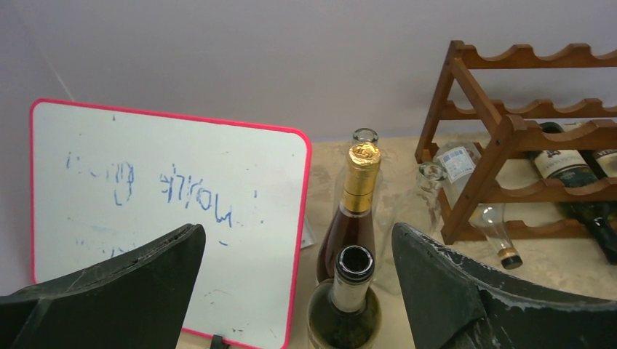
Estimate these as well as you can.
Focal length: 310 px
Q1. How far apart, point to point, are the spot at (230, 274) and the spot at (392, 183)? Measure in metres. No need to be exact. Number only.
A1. 0.39

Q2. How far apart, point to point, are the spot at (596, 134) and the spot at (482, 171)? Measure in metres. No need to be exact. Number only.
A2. 0.13

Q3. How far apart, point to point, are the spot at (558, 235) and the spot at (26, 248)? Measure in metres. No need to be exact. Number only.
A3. 0.89

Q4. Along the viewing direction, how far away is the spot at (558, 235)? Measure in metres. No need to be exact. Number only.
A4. 0.55

